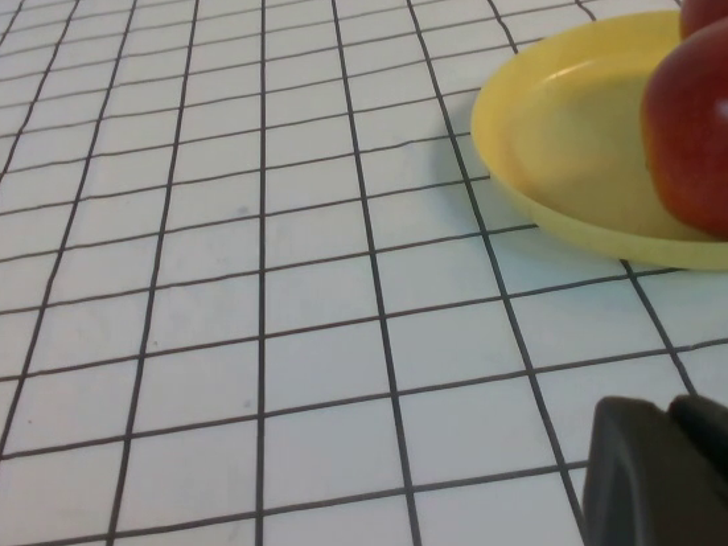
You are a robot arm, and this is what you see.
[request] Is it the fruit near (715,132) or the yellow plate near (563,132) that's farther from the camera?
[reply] The yellow plate.
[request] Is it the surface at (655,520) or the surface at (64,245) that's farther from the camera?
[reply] The surface at (64,245).
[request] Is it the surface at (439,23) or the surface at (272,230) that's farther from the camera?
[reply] The surface at (439,23).
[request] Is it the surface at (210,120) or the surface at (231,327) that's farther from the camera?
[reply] The surface at (210,120).
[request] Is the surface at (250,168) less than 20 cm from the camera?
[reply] No.
